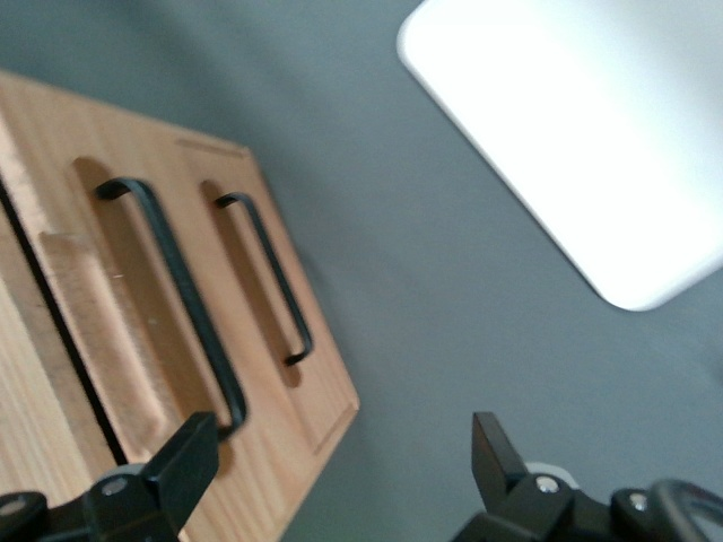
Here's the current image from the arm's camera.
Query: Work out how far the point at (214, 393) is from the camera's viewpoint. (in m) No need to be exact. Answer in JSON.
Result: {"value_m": 0.30}
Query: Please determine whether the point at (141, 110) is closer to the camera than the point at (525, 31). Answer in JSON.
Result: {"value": false}
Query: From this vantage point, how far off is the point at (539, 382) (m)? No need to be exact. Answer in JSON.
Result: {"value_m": 0.48}
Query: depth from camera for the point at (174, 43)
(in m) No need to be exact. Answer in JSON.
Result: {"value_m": 0.54}
